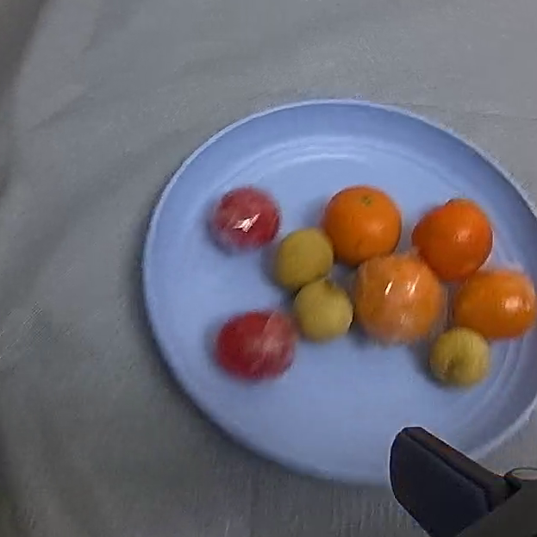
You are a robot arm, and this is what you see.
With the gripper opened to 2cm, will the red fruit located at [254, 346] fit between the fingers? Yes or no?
No.
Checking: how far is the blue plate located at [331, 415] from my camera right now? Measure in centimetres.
26.6
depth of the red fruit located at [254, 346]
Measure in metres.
0.260
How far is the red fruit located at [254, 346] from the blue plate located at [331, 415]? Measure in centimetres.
4.7
